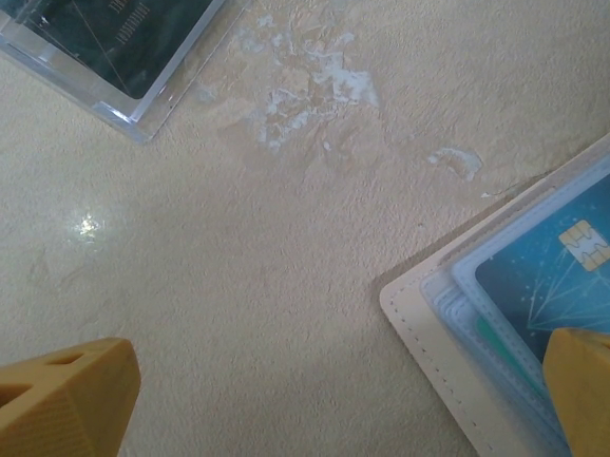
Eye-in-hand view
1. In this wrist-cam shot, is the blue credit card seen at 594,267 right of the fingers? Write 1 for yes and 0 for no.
1
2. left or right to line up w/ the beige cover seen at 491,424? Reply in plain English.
From the hand's current position, the beige cover seen at 491,424 is to the right.
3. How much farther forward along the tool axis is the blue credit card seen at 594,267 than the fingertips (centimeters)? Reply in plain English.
Looking down the gripper's axis, the fingertips are behind the blue credit card seen at 594,267 by 1.4 centimeters.
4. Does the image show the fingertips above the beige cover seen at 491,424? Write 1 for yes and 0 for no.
1.
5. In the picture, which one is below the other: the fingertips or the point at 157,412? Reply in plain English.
The point at 157,412 appears below the fingertips in the picture.
